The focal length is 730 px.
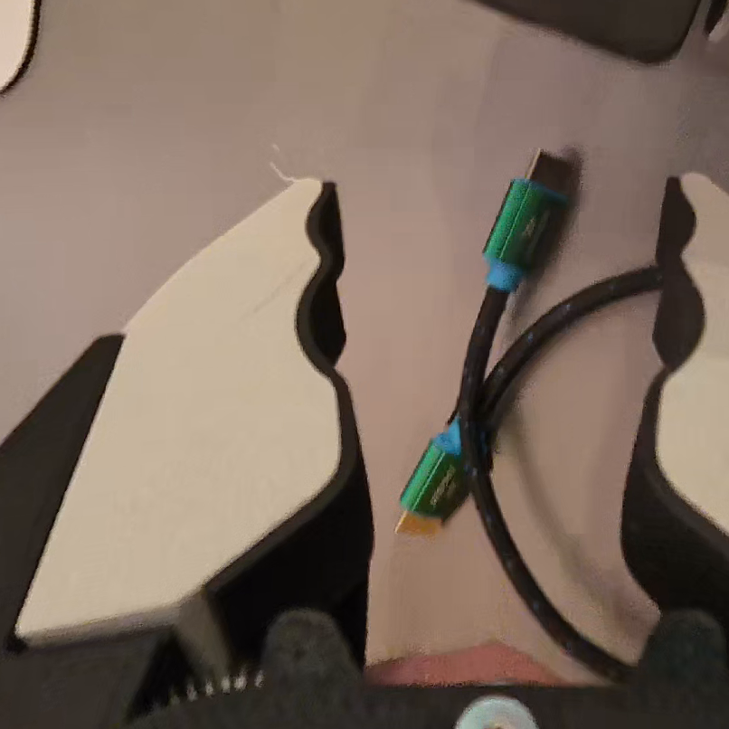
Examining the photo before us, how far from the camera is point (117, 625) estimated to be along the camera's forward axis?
69mm

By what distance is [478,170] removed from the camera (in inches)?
8.79

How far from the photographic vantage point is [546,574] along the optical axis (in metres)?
0.238

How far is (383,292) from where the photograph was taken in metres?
0.249

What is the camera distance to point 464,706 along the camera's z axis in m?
0.055

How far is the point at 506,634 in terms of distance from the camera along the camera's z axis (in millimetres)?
249
